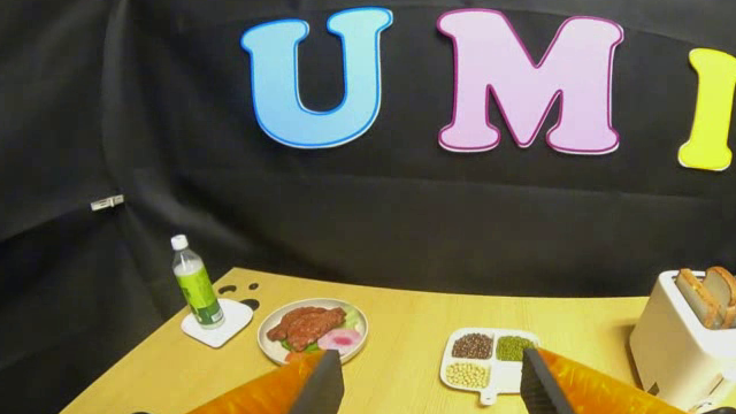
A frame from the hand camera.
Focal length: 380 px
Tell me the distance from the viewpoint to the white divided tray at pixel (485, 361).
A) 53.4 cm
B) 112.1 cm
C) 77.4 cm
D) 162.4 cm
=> A
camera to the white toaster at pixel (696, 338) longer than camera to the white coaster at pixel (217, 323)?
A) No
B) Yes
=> A
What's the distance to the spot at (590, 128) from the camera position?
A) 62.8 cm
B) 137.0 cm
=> A
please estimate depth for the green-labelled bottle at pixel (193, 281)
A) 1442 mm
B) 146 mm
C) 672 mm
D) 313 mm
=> C
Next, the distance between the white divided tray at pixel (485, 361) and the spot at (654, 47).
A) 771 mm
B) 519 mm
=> A
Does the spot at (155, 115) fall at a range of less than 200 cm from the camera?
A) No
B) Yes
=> B
